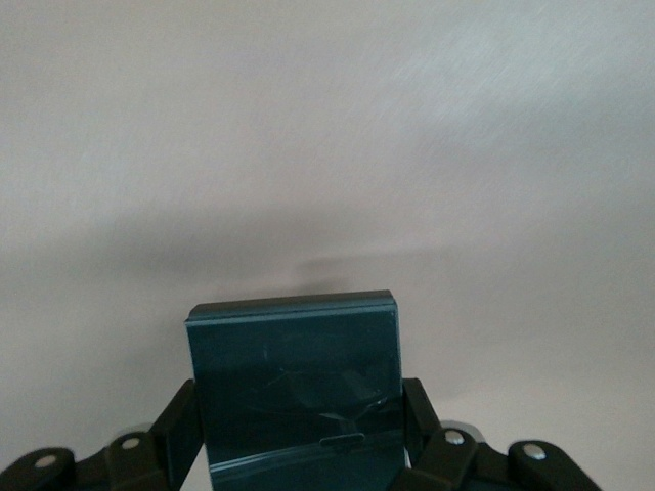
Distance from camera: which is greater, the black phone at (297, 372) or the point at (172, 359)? The point at (172, 359)
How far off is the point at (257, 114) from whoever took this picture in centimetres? Roughly 18.1 cm
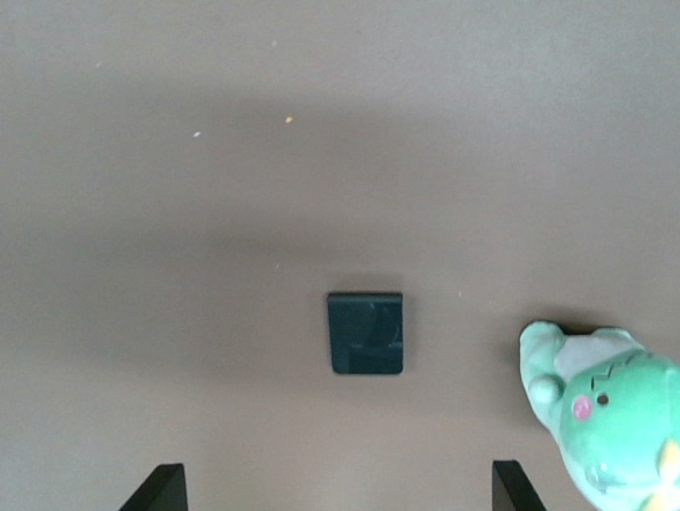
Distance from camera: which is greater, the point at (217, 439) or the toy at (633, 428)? The point at (217, 439)
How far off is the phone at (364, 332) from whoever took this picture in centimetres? Roughly 49.0 cm
